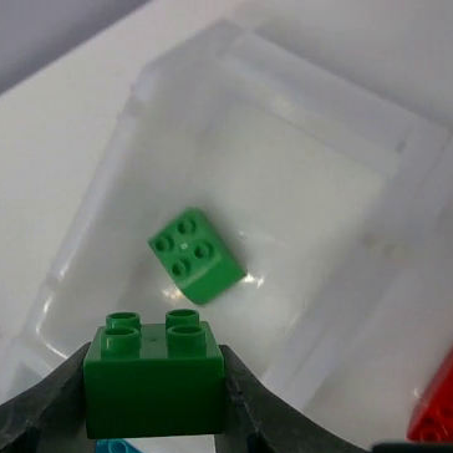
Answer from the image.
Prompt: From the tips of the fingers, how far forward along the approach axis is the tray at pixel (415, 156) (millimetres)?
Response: Still 89mm.

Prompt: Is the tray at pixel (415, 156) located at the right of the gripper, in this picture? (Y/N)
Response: Y

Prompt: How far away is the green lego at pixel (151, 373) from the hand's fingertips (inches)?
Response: I estimate 1.2in.

